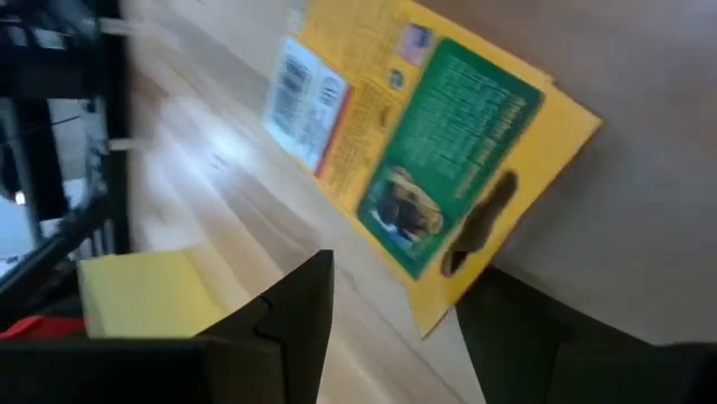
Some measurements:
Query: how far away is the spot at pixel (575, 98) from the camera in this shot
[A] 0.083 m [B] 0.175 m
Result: A
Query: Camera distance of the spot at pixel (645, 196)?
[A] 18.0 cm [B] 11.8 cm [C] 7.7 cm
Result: C
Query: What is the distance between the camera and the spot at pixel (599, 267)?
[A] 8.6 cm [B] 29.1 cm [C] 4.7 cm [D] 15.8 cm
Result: A
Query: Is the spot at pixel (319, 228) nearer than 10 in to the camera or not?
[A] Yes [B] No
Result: A
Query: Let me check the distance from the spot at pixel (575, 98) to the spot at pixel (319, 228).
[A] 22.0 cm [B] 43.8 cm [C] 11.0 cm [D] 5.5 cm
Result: C
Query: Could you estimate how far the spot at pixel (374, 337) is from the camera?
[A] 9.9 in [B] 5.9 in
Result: B
